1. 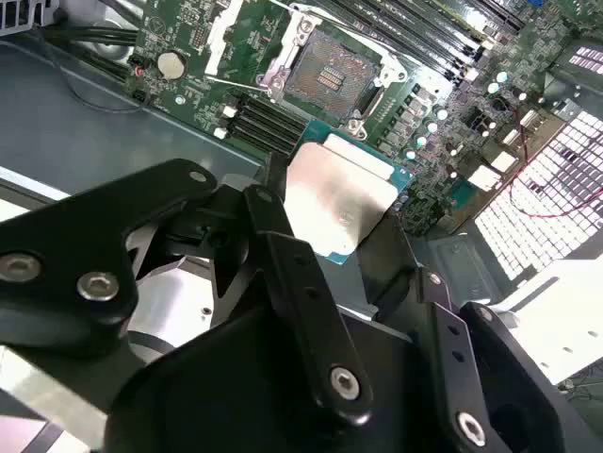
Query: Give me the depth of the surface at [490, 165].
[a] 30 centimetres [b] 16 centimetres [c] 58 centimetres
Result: a
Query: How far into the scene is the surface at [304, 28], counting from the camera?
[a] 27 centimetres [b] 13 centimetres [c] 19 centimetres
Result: a
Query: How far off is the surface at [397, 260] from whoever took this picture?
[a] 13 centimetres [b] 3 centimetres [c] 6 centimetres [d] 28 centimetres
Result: a
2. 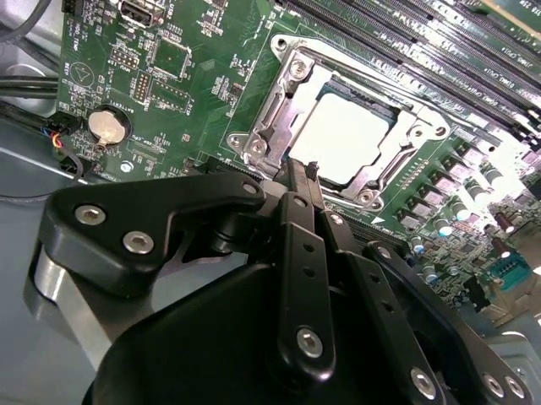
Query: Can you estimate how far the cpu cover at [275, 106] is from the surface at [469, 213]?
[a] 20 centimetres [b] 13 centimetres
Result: b
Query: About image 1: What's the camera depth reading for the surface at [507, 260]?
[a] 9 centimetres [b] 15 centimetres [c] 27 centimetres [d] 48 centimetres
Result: c
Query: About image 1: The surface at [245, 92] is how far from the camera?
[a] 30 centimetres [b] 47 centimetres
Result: a
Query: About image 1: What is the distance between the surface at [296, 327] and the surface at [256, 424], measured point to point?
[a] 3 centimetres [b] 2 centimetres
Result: b
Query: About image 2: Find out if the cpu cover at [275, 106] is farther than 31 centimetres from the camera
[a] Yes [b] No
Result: b
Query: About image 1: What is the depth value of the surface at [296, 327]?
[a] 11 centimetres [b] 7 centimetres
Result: b
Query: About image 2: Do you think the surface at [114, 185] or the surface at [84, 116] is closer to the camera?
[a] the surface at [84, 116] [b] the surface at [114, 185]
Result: b
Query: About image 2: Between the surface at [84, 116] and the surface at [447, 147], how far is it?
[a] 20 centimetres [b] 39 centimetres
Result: a
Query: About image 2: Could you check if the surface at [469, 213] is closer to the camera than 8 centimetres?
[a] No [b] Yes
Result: a
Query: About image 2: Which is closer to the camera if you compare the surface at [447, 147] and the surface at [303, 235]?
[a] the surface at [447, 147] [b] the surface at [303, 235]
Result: b
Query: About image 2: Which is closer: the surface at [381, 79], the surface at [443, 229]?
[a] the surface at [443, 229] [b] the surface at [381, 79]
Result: b
